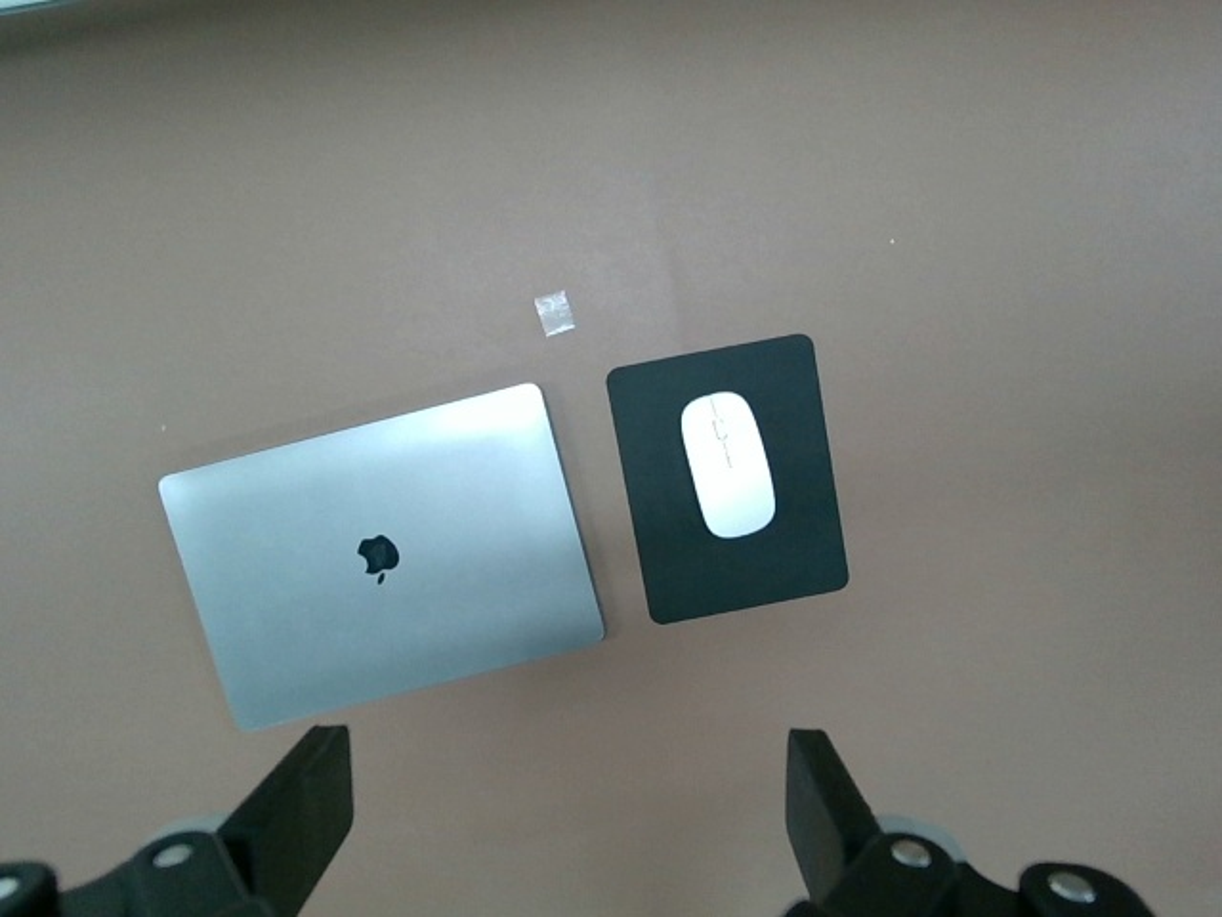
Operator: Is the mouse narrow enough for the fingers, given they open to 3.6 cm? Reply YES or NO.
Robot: NO
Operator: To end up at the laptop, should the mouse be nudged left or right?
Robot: Left
